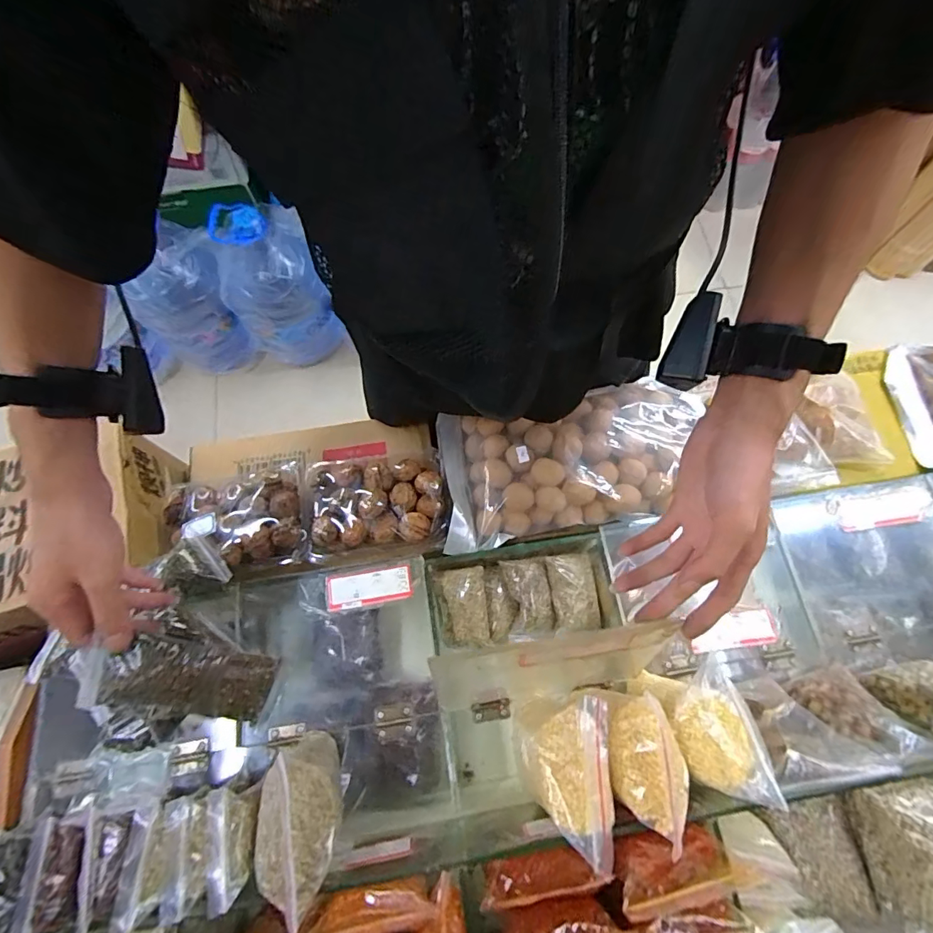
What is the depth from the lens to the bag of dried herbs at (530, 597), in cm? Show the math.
Edges: (521, 559), (535, 637)
True span parallel to the image plane ~ 9.3 cm
Span in pixels = sqrt((535 - 521)**2 + (637 - 559)**2) = 79 px
Focal length ~ 480 px
Depth = focal length * true span / span in pixels = 480 * 9.3 / 79 = 56.5 cm
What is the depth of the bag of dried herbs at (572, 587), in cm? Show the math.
Edges: (566, 553), (579, 631)
True span parallel to the image plane ~ 9.2 cm
Span in pixels = sqrt((579 - 566)**2 + (631 - 553)**2) = 79 px
Depth = focal length * true span / span in pixels = 480 * 9.2 / 79 = 55.9 cm
